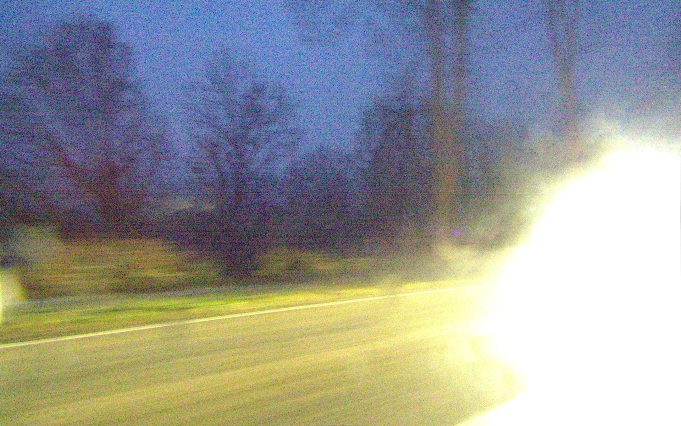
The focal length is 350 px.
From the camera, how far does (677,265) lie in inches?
329

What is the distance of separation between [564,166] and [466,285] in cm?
1409

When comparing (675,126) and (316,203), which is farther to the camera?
(316,203)

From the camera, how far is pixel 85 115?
31.4 meters

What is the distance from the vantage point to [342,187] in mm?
45512

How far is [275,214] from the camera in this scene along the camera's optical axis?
37.0m

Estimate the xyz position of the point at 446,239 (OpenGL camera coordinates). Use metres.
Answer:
(4.42, -0.97, -14.89)

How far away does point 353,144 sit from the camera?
50.3 m

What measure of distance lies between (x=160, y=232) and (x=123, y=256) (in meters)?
1.03

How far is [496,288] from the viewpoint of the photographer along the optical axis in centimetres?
713

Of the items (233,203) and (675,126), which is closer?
(675,126)

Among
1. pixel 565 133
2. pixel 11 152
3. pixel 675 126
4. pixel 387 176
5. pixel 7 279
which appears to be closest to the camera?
pixel 7 279

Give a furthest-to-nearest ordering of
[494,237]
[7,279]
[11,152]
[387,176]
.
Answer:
[494,237], [387,176], [11,152], [7,279]

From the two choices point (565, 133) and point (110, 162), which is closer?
point (565, 133)

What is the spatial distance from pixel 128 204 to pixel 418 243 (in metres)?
33.3

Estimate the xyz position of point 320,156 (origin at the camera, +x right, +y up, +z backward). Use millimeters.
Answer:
(-3141, 7753, -47831)

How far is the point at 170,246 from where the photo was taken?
969cm

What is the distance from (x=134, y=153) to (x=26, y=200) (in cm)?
906

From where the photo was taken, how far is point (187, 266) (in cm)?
941

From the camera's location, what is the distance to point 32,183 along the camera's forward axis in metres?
33.6

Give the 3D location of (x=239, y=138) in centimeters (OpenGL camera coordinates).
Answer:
(-1031, 743, -3489)

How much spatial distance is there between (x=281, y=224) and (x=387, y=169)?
15.7m

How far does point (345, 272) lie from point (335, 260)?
2.08 feet
